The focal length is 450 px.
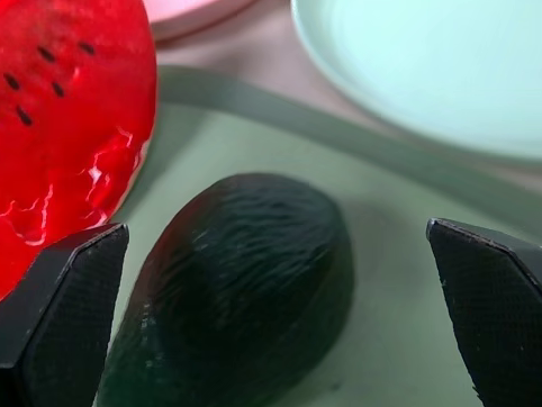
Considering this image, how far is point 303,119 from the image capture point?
174mm

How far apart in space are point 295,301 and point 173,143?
4.00 inches

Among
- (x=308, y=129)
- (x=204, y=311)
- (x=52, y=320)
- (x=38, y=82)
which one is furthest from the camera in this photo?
(x=308, y=129)

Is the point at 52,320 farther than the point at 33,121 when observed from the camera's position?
No

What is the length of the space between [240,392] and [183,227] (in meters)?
0.044

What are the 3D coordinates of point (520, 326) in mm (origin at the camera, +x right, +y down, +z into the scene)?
(39, 20, 74)

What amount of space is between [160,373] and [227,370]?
0.051ft

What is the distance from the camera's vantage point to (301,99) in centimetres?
18.0

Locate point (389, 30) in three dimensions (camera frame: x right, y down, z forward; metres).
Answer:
(0.049, -0.072, 0.190)

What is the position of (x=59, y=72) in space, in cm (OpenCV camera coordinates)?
(-7.0, -4.4, 14.1)

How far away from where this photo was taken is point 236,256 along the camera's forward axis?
10.7cm

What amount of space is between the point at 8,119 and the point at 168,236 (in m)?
0.066

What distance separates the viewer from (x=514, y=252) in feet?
0.256

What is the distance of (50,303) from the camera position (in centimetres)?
6.2

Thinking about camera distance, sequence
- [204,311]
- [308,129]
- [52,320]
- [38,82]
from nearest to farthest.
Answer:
[52,320], [204,311], [38,82], [308,129]

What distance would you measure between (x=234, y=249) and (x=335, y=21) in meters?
0.130

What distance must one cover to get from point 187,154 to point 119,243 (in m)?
0.092

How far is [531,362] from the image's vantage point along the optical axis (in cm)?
7.1

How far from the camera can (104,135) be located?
6.10 inches

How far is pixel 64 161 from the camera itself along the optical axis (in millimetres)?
146

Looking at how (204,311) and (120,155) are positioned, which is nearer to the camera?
(204,311)

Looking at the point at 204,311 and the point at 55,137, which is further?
the point at 55,137

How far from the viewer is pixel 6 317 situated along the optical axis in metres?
0.060
